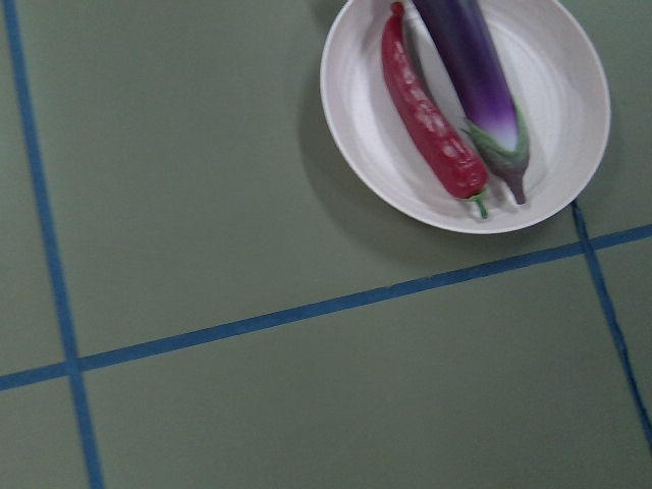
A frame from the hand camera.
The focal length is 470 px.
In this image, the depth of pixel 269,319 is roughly 0.35 metres.
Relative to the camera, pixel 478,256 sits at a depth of 0.37 metres.
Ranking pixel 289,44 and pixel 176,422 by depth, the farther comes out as pixel 289,44.
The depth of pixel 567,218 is 0.38 metres.
